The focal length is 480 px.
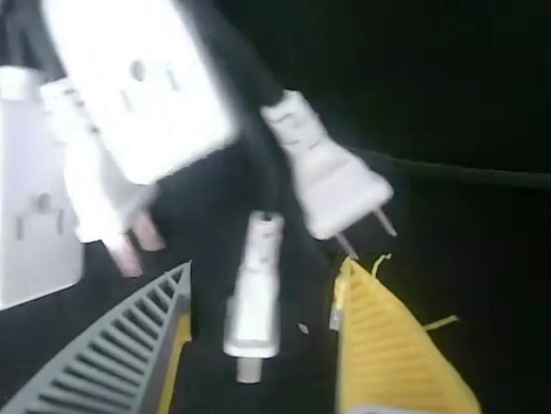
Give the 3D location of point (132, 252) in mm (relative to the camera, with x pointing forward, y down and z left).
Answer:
(138, 13, 42)

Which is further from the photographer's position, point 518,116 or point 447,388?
point 518,116

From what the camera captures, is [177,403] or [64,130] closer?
[64,130]

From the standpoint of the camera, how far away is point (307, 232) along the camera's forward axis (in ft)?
0.493

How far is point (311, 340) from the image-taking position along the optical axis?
159 millimetres

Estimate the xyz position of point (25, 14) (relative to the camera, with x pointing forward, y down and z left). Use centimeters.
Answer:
(11.8, -4.8, 6.3)

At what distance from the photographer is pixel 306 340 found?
0.159 metres

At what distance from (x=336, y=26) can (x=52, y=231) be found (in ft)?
0.318

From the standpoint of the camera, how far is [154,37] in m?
0.113

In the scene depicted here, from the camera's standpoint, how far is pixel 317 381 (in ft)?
0.534

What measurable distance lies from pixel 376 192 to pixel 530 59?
6.3 cm

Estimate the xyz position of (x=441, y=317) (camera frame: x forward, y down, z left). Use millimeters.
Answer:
(159, 36, -54)

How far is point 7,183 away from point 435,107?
0.388ft

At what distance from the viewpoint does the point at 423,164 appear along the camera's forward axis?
14.7 centimetres

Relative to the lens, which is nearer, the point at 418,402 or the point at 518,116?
the point at 418,402

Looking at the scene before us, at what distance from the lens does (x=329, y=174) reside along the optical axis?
12.6cm

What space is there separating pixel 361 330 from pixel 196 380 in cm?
7.8

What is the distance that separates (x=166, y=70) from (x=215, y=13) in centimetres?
2.8

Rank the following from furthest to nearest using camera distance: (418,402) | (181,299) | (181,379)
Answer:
(181,379)
(181,299)
(418,402)

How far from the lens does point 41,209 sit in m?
0.124

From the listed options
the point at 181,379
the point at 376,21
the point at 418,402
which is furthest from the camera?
the point at 181,379

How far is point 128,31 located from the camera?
0.113 meters

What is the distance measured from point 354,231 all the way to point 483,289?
0.046m
